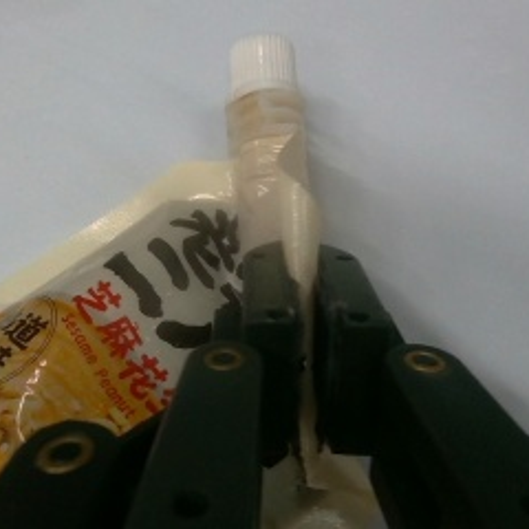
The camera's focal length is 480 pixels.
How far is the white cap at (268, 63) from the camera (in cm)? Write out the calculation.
Real span: about 1.5 cm
Edge pixels: (231, 71), (293, 58)
Apparent span = sqrt((293 - 231)^2 + (71 - 58)^2) = 63 px
Distance from the camera = focal length * real span / apparent span = 480 * 1.5 / 63 = 11.4 cm
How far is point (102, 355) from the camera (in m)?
0.094
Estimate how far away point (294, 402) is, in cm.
7.4
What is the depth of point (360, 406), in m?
0.073
